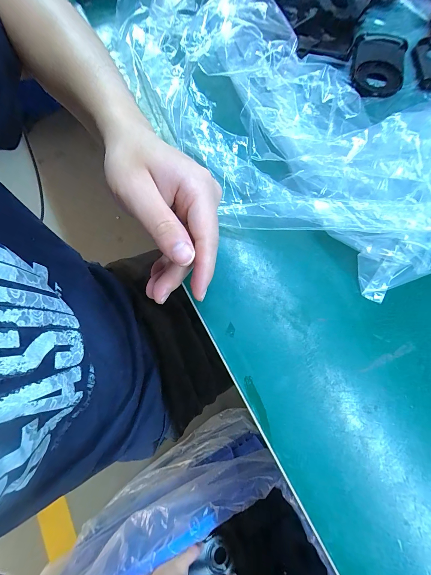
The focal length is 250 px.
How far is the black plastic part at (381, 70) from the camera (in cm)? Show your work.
Edges: (378, 35), (378, 98)
True span ≈ 7.7 cm
Span in the image = 98 − 35 = 63 px
Depth = focal length × true span ÷ span in the image = 250 × 7.7 ÷ 63 = 30.6 cm
